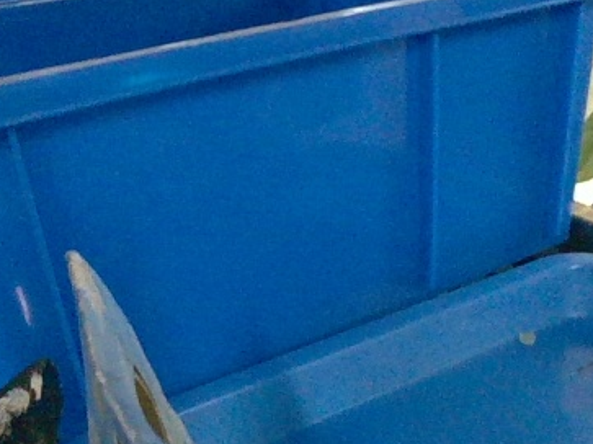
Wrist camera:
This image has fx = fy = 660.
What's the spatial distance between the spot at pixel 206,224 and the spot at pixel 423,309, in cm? 13.4 cm
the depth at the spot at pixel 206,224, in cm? 28.5 cm
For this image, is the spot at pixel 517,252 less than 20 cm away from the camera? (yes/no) no
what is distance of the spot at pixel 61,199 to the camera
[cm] 24.7 cm
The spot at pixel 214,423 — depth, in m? 0.304 m
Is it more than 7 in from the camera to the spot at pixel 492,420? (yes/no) yes
